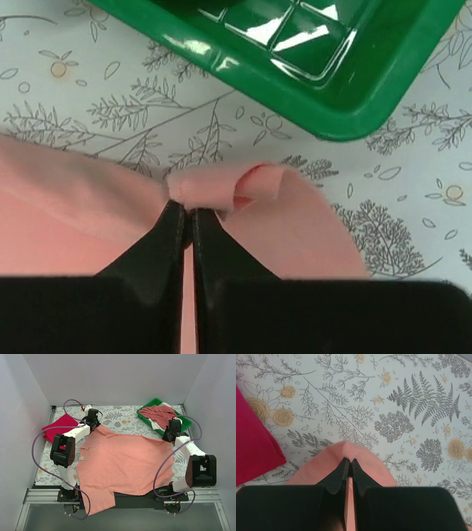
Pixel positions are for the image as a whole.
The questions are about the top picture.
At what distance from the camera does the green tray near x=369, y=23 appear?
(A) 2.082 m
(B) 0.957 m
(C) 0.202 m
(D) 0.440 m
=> (C) 0.202 m
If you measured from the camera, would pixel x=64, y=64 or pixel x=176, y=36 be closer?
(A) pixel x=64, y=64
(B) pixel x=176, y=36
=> (B) pixel x=176, y=36
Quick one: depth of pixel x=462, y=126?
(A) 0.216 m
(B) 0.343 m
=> (A) 0.216 m
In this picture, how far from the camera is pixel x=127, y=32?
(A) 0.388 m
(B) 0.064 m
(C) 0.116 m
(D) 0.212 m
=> (D) 0.212 m
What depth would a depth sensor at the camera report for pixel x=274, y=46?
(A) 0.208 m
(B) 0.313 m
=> (A) 0.208 m
